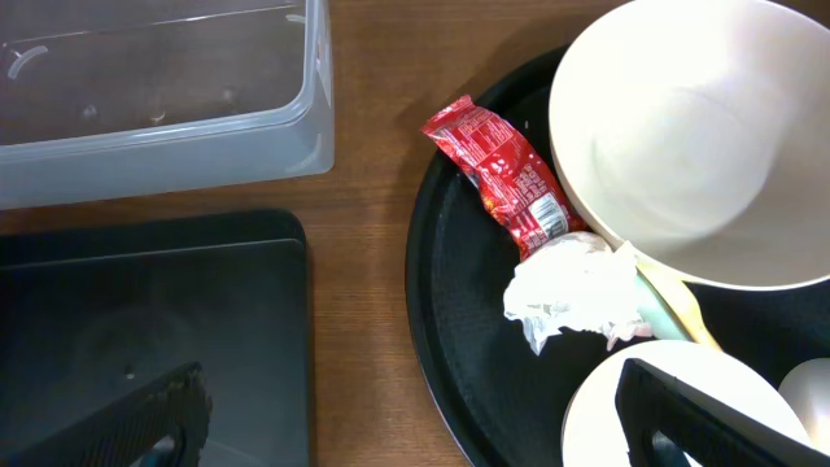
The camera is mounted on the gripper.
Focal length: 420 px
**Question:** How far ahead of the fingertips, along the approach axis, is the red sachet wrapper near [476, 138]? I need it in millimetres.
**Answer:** Along the tool axis, the red sachet wrapper sits beyond the tool tip by 206 mm.

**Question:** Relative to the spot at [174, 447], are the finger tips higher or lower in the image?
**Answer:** In the image, the finger tips appear higher than the spot at [174, 447].

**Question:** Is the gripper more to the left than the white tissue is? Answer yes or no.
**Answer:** Yes.

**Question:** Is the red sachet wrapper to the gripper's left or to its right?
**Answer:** The red sachet wrapper lies to the gripper's right.

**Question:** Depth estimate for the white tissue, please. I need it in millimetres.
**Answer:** From the lens, the white tissue is about 247 mm away.

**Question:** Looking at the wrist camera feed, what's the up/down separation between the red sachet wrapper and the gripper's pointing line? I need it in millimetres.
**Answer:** The gripper's vertical error to the red sachet wrapper, expressed in its own frame, is 7 mm up.

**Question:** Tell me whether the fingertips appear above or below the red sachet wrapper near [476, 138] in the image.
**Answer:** In the image, the fingertips are below the red sachet wrapper near [476, 138].

